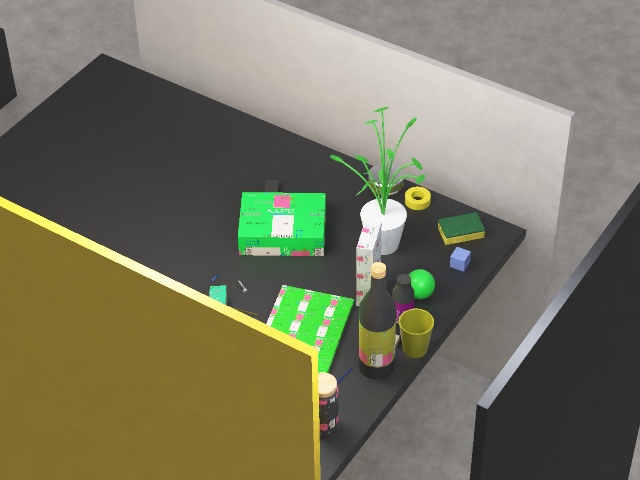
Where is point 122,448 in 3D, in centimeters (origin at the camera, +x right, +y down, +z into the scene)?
(-43.0, 45.4, 329.2)

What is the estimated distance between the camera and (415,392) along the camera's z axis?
4182mm

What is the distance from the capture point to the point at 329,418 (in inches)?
120.07

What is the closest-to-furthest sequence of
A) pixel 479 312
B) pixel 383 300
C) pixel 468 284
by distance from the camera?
1. pixel 383 300
2. pixel 468 284
3. pixel 479 312

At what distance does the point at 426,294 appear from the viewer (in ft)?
10.93

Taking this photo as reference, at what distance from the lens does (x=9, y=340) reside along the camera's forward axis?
10.759 feet

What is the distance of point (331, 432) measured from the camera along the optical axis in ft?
10.12

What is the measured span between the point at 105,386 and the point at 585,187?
211.2 centimetres

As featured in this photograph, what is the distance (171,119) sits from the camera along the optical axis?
3820 millimetres

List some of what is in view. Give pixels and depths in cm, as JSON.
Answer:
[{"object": "block", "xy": [460, 259], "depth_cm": 340.3}, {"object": "ball", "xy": [422, 283], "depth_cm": 331.9}]

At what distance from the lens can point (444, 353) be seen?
13.968 ft

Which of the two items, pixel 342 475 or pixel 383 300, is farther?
pixel 342 475

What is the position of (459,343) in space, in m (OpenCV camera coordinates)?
(0.387, 0.287, 4.191)

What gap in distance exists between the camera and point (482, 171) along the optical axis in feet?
12.21

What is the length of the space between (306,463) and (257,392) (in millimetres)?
179

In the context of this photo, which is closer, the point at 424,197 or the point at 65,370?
the point at 65,370

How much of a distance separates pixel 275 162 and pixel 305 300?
484 millimetres

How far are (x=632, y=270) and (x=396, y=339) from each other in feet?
1.80
